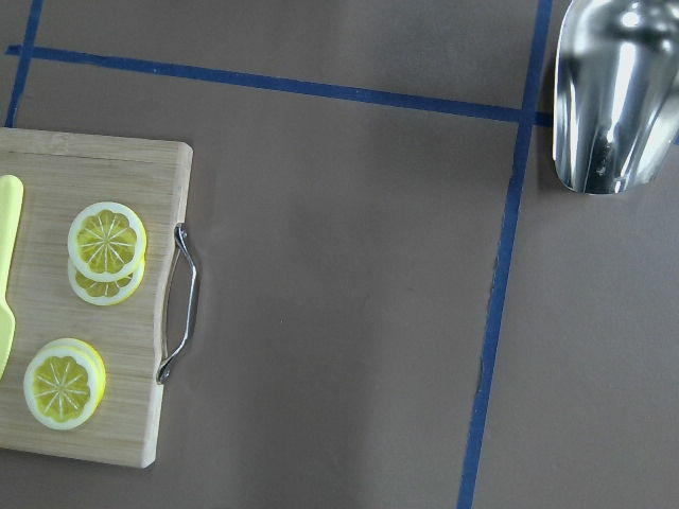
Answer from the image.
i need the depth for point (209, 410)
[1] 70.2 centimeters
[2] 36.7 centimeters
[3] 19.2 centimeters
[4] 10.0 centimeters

[2] 36.7 centimeters

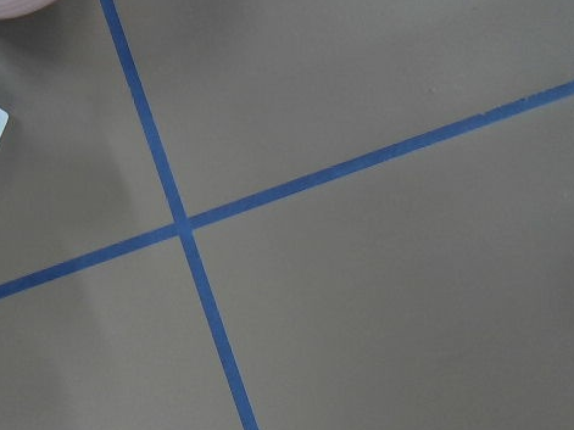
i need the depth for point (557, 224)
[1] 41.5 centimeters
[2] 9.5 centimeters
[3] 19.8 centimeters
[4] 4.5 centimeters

[1] 41.5 centimeters

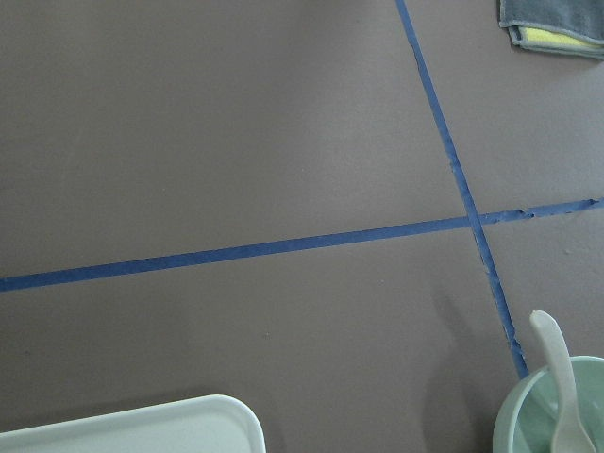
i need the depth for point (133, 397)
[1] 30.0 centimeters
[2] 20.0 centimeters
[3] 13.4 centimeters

[1] 30.0 centimeters

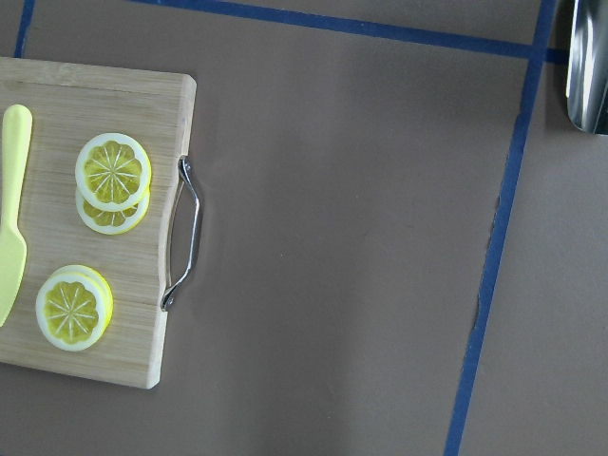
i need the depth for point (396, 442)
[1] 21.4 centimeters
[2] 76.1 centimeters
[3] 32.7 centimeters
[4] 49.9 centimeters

[3] 32.7 centimeters

